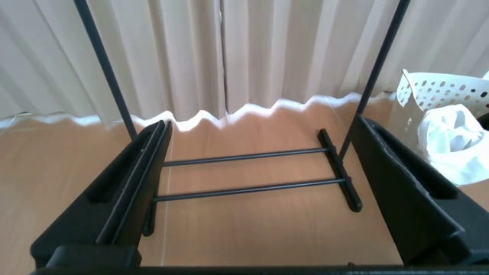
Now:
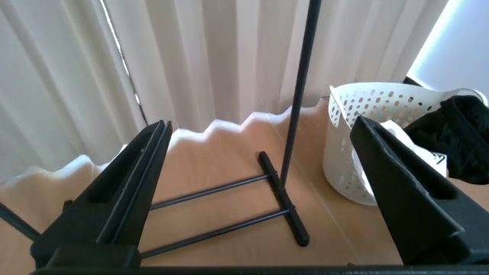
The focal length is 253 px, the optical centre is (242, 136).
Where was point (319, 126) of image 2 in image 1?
[379, 116]
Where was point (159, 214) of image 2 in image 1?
[228, 165]
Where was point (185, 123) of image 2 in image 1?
[255, 99]
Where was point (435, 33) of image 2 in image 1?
out of view
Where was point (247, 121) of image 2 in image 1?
[309, 101]
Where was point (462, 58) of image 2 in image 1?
out of view
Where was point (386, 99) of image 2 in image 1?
[457, 93]
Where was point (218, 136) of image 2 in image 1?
[282, 112]
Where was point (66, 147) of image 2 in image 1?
[158, 101]
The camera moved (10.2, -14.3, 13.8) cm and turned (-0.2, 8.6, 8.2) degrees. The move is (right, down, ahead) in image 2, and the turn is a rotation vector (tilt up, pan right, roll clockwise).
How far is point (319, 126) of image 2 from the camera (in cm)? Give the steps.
In image 1: (379, 116)
Lens distortion: small
With the camera's turn undone = (379, 116) rotated by (0.2, -8.6, -8.2) degrees = (329, 101)
Parallax in y = 101 - 126 = -25 px
Pixels from centre = 101 - 136 = -35 px
Depth = (focal length * move down - pixels from centre * move ahead) / parallax = (253 * (-14.3) - (-35) * 13.8) / (-25) = (-3617.9 - (-483)) / (-25) = -3134.9 / (-25) = 125.4 cm
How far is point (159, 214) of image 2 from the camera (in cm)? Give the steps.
In image 1: (228, 165)
Lens distortion: small
With the camera's turn undone = (228, 165) rotated by (0.2, -8.6, -8.2) degrees = (194, 169)
Parallax in y = 169 - 214 = -45 px
Pixels from centre = 169 - 136 = 33 px
Depth = (focal length * move down - pixels from centre * move ahead) / parallax = (253 * (-14.3) - 33 * 13.8) / (-45) = (-3617.9 - 455.4) / (-45) = -4073.3 / (-45) = 90.5 cm
